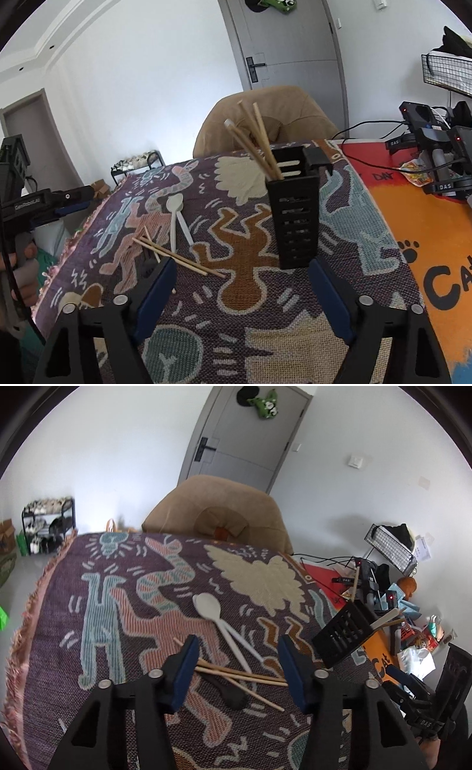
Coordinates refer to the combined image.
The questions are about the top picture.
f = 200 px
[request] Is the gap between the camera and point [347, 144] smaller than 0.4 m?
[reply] No
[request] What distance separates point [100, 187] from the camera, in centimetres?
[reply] Maybe 236.3 cm.
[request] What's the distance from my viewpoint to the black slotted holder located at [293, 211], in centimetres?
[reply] I'd estimate 17.7 cm.
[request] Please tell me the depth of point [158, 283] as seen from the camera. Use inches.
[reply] Point [158, 283] sits about 3.3 in away.
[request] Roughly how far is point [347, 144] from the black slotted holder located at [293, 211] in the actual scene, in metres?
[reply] Around 0.421 m, point to point.
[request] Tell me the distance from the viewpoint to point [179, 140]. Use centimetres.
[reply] Around 193.1 cm.
